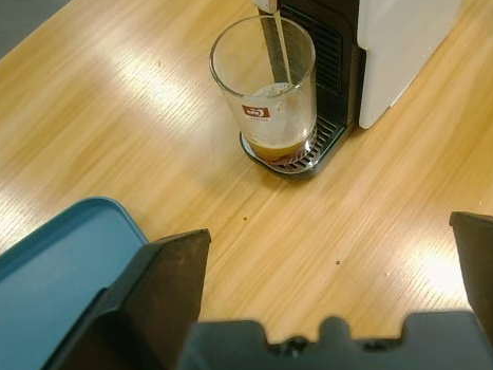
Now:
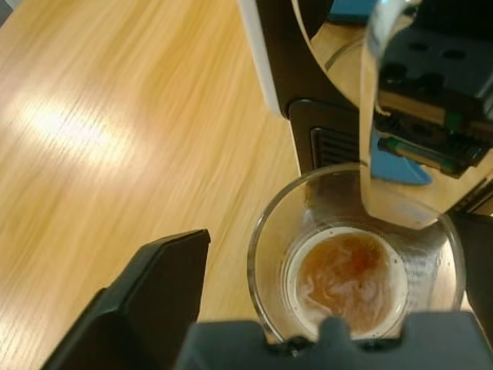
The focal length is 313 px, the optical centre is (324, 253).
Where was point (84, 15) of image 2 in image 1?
out of view
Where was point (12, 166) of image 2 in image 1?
[113, 32]
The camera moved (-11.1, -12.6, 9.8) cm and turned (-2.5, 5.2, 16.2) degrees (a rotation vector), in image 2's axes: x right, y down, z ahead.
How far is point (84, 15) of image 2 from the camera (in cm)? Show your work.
Match in image 1: out of view, so can't triangulate
Depth ≈ 26.1 cm
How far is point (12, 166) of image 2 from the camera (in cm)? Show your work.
Match in image 1: (113, 32)
Lens distortion: too large to triangulate
Depth ≈ 22.8 cm
